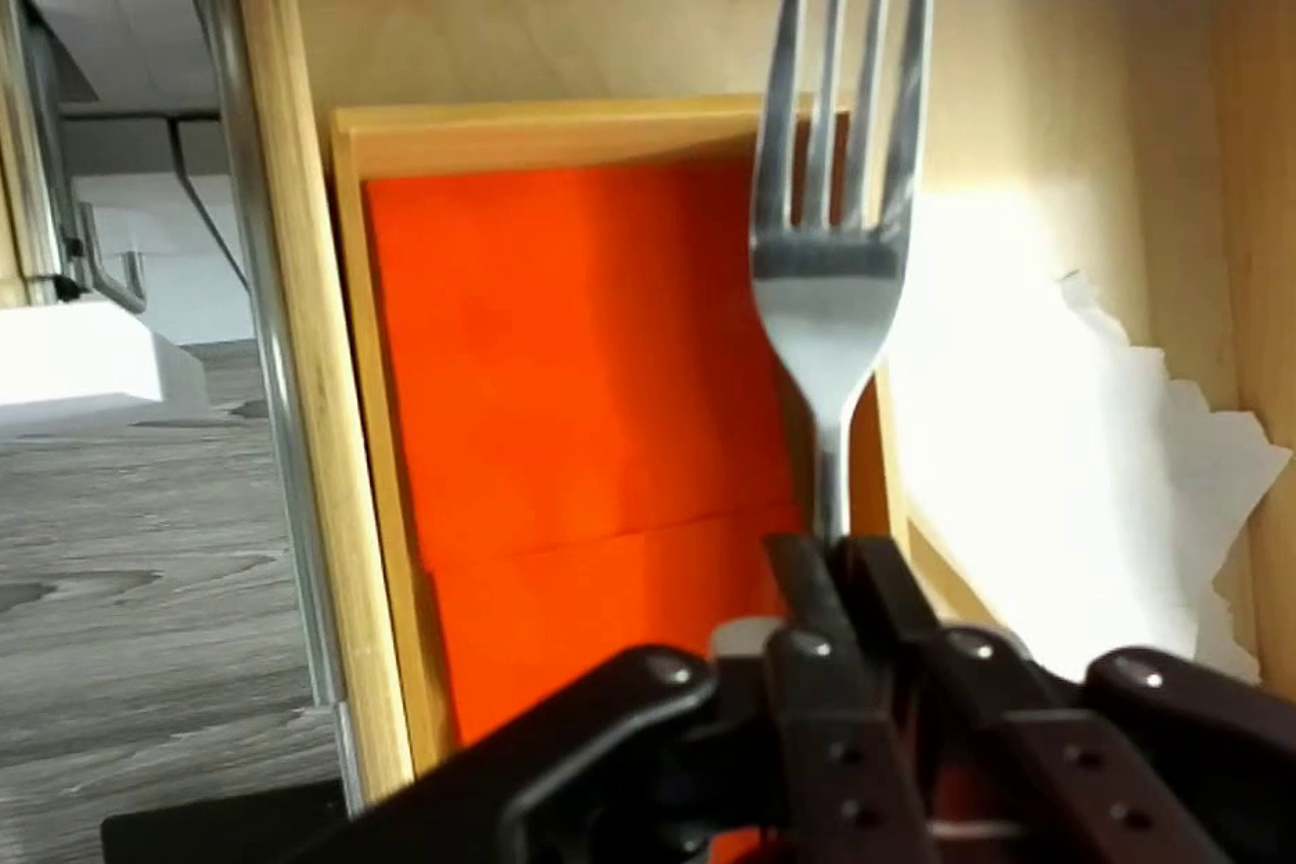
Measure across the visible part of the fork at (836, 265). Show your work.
Physical size: about 2.6 cm
Endpoints: (750, 255), (904, 274)
Size in pixels = sqrt((904 - 750)^2 + (274 - 255)^2) = 155 px
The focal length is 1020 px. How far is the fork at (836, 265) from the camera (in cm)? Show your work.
Depth = focal length * physical size / size in pixels = 1020 * 2.6 / 155 = 17.1 cm
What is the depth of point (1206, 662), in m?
0.423
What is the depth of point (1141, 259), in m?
0.410
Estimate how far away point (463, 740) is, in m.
0.328
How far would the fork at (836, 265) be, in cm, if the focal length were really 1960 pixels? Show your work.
Depth = focal length * physical size / size in pixels = 1960 * 2.6 / 155 = 32.9 cm
